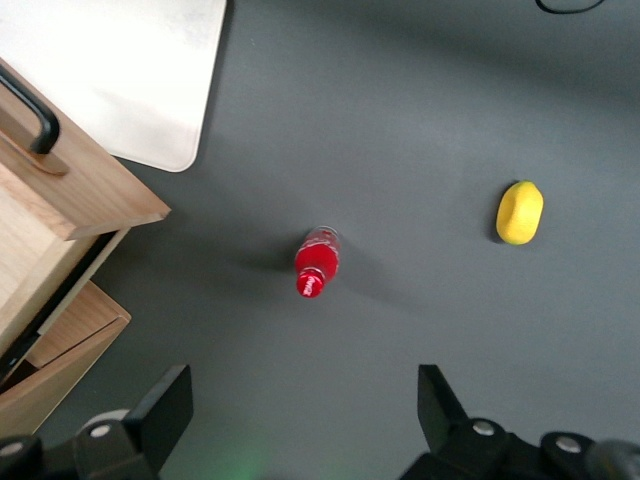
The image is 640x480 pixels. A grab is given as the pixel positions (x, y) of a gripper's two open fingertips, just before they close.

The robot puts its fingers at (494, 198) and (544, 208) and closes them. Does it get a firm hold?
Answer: Yes

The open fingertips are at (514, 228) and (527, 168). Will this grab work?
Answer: No

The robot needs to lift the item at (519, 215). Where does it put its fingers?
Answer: [[485, 220], [548, 209]]

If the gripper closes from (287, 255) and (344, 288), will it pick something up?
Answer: Yes

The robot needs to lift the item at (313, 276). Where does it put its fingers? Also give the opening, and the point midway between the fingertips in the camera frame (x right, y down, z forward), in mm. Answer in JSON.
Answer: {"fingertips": [[292, 264], [337, 278]], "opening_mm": 51, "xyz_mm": [-10, 33, 415]}

